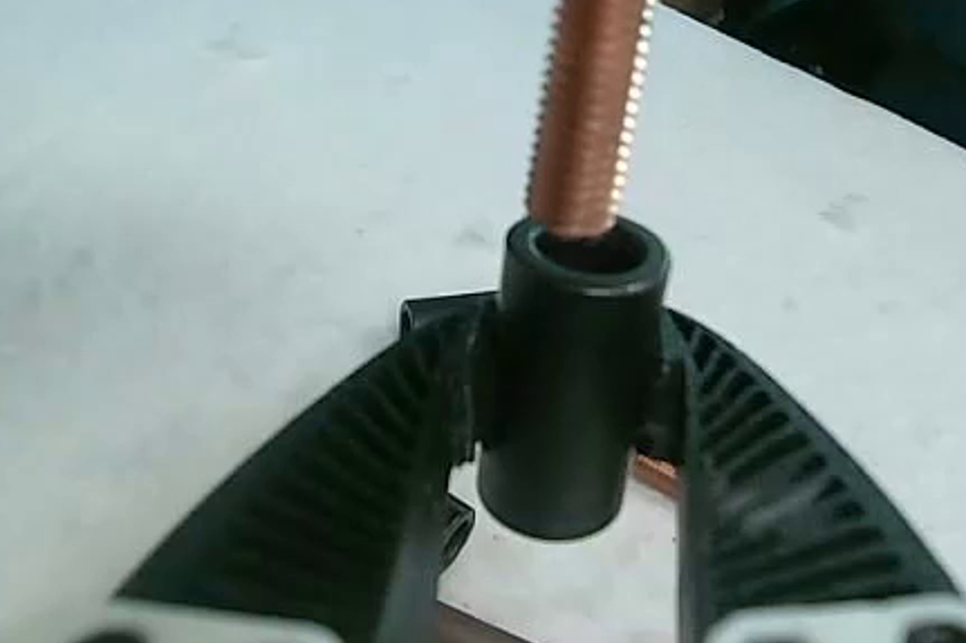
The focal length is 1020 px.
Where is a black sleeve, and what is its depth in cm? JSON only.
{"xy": [572, 393], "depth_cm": 11.8}
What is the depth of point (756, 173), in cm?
40.0
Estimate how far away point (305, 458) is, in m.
0.10
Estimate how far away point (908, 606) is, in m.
0.08
